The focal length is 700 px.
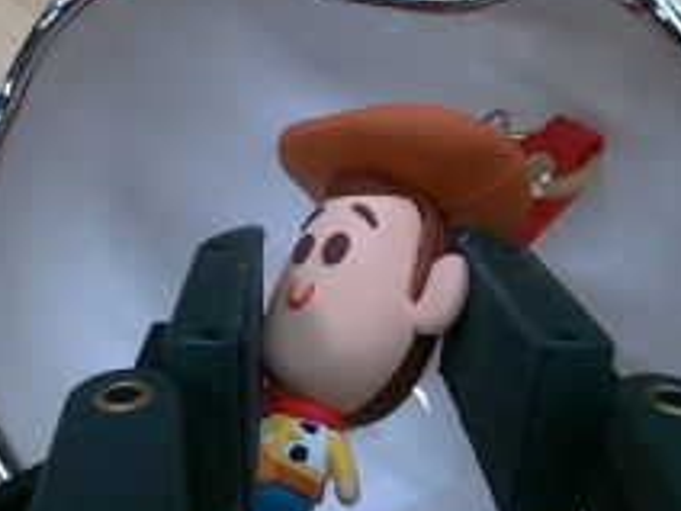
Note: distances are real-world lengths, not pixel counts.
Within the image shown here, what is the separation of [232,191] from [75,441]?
115 millimetres

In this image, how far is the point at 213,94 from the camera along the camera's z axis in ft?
0.53

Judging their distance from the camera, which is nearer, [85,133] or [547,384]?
[547,384]

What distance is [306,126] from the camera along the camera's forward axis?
0.11m

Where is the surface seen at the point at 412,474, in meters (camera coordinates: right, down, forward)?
(0.018, 0.055, 0.176)

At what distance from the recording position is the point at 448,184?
0.341 ft

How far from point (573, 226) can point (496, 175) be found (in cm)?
6.4

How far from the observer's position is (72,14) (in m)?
0.12

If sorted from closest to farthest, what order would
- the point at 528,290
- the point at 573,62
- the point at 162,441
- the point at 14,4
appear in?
1. the point at 162,441
2. the point at 528,290
3. the point at 573,62
4. the point at 14,4

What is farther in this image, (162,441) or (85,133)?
(85,133)

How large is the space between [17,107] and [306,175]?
2.04 inches

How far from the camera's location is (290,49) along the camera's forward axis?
161 mm

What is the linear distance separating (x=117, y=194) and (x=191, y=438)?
9.2 centimetres

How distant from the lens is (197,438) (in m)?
0.08

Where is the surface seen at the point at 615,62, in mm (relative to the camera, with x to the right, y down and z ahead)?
(47, -33, 124)

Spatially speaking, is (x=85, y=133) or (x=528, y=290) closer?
(x=528, y=290)

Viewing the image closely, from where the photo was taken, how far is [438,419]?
0.18m

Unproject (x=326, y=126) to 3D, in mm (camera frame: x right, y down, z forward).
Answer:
(-2, -19, 105)

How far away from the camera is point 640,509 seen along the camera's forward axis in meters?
0.06

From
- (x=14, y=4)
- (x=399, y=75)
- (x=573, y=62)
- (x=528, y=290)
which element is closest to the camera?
(x=528, y=290)

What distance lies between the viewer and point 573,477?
0.259 ft

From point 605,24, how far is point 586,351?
0.07 m

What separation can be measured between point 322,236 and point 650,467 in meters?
0.05
